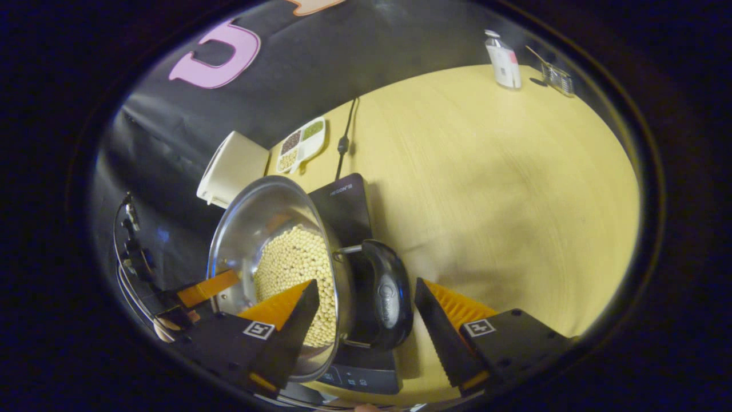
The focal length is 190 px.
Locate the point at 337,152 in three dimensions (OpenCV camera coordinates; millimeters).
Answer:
(-60, -135, 355)

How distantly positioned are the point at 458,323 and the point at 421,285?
61 mm

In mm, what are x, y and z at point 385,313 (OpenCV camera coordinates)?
(13, 81, 108)

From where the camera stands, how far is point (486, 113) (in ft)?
0.744

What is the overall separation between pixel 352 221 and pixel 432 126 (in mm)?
230

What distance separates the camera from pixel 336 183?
247 millimetres

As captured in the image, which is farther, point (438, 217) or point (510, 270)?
point (438, 217)

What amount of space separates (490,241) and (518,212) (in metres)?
0.056

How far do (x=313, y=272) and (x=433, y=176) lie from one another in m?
0.216

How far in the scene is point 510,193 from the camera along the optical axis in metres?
0.178

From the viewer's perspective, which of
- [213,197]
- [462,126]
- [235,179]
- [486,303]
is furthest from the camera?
[235,179]

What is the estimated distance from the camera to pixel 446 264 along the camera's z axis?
192 mm

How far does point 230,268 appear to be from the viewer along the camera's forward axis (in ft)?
0.848

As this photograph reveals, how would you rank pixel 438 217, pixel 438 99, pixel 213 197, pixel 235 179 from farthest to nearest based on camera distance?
pixel 235 179 > pixel 213 197 > pixel 438 99 > pixel 438 217

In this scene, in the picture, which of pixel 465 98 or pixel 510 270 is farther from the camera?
pixel 465 98

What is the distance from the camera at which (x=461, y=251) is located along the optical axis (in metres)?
0.188

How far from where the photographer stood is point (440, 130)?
261mm

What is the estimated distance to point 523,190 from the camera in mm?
169

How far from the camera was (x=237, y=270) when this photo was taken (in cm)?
26.7

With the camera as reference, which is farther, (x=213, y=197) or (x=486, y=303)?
(x=213, y=197)

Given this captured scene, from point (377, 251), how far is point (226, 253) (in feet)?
1.003

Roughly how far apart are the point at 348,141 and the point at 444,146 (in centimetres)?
17.3

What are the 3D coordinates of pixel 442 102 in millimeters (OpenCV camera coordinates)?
(152, -244, 281)
